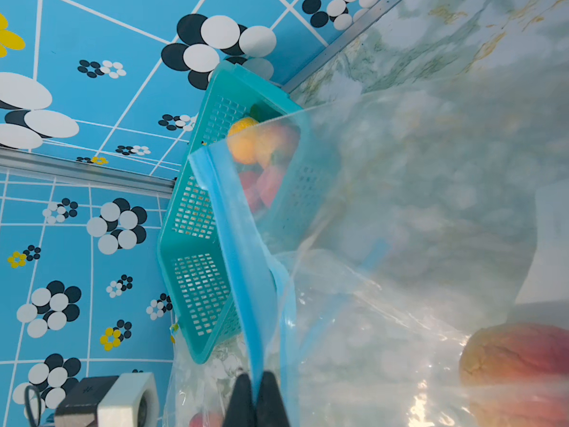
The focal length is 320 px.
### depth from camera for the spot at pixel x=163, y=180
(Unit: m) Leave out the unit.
0.818

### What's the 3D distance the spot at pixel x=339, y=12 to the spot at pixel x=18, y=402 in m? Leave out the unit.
0.838

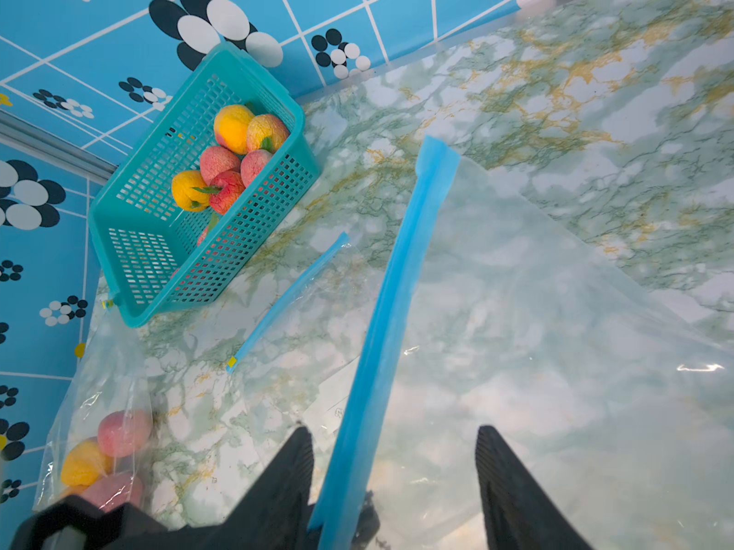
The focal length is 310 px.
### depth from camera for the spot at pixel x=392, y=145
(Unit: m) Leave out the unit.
0.439

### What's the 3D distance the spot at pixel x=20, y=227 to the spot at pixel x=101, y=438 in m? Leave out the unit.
0.427

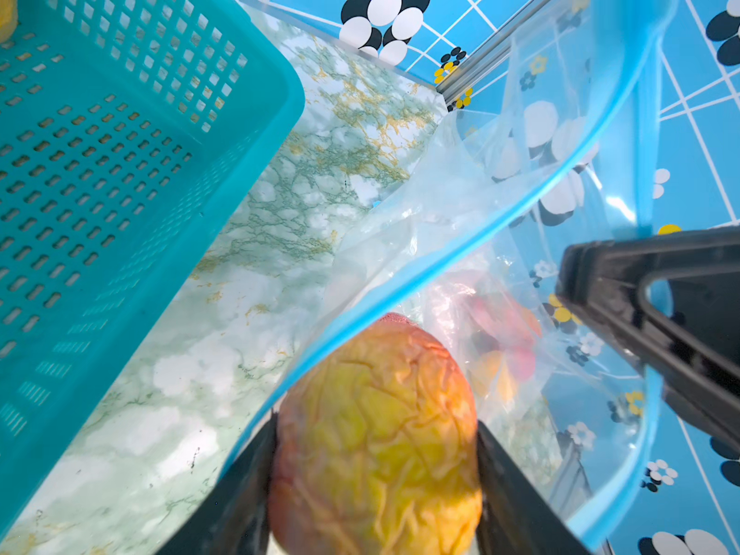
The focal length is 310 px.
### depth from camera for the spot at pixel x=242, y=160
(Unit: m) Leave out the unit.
0.189

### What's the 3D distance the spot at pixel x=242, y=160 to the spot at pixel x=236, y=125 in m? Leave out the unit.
0.088

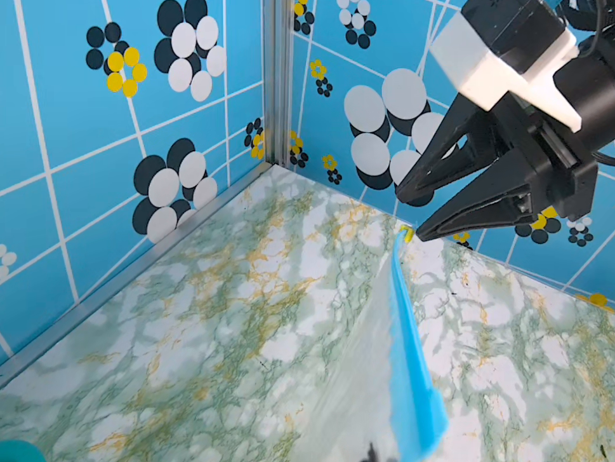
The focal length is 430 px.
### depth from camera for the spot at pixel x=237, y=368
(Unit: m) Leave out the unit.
0.522

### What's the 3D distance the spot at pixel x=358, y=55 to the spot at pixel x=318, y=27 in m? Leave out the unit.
0.079

